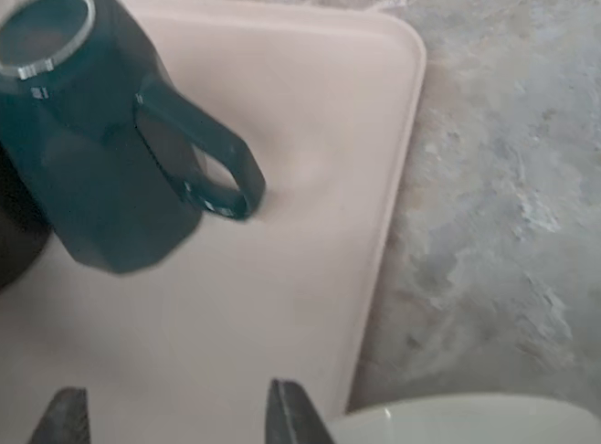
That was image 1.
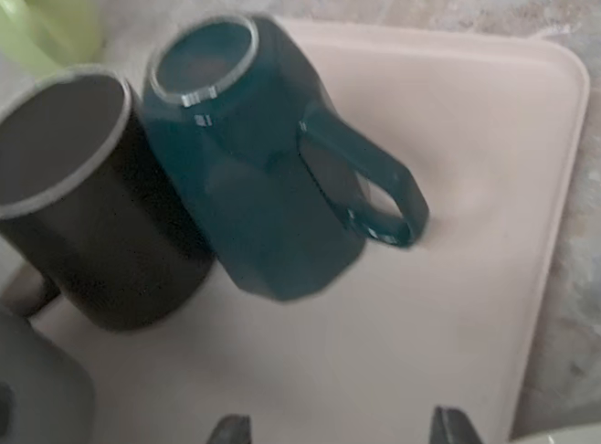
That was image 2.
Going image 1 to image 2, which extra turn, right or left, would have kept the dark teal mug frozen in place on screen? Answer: Right
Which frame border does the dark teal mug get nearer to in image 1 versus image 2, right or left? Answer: Left
